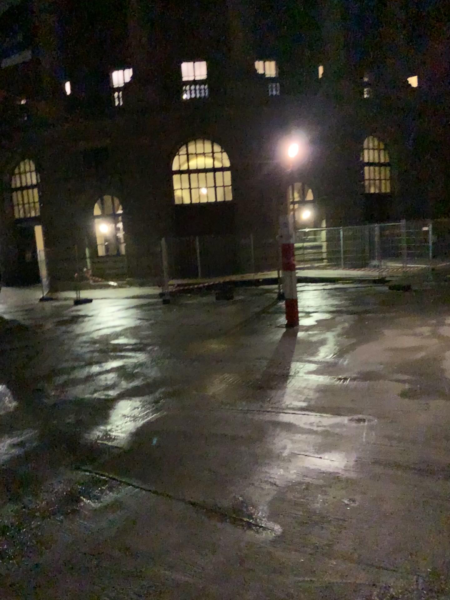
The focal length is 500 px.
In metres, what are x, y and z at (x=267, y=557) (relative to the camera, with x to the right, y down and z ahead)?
(0.20, 1.21, 2.29)

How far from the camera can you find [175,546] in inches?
95.3

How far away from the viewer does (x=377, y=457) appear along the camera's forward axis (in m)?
3.30

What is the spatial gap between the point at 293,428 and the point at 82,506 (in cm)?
171

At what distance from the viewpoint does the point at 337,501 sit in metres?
2.74

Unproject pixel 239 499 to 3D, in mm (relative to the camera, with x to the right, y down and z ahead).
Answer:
(85, 1165, 2830)

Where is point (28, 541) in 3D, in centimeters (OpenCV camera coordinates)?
(-99, 125, 252)

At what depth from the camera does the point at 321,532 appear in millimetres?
2461

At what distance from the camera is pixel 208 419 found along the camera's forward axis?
4.22 metres

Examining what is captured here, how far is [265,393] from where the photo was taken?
4867 mm

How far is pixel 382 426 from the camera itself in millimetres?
3822

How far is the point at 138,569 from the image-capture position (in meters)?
2.26

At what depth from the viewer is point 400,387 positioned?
15.5 feet

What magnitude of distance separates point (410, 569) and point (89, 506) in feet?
5.61
